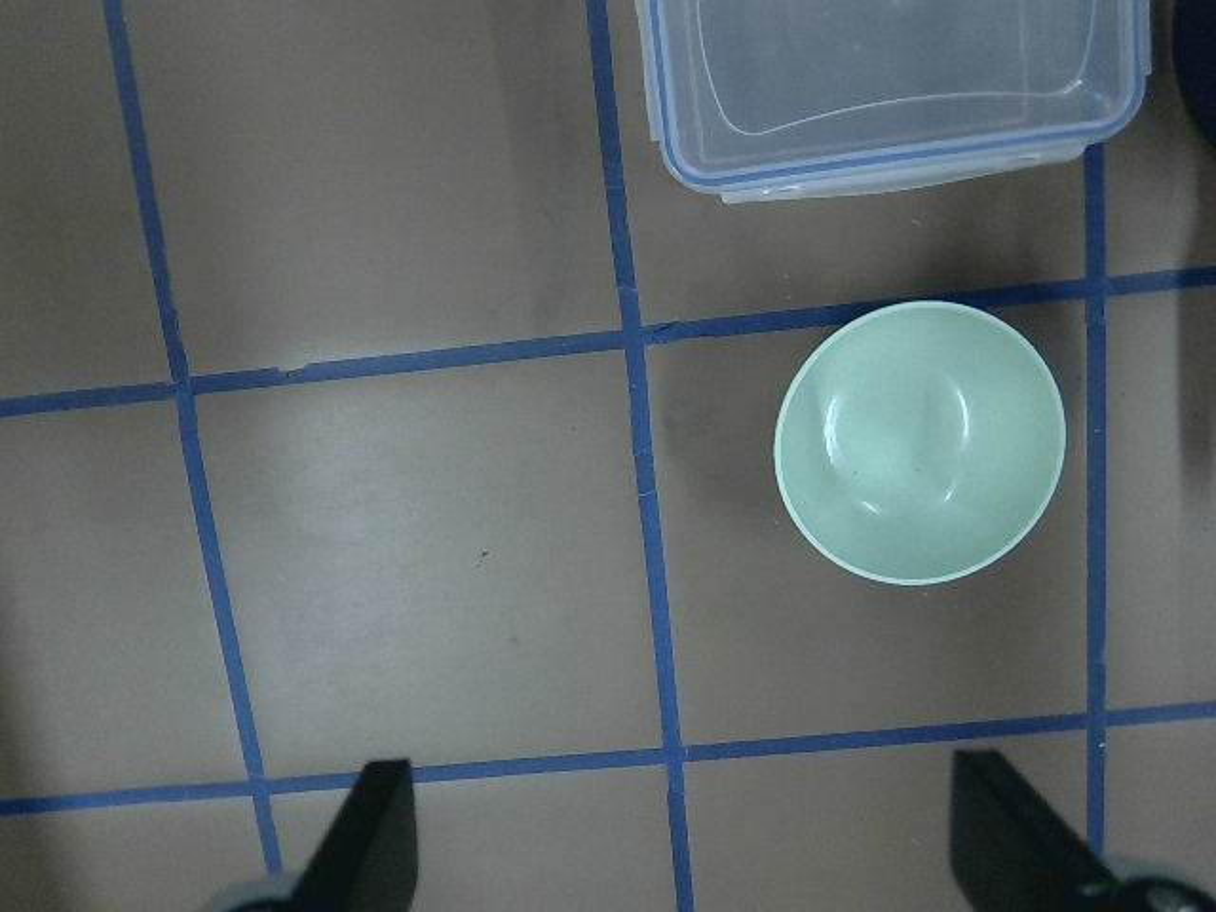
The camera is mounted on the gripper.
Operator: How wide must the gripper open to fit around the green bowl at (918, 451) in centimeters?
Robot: 13.3 centimeters.
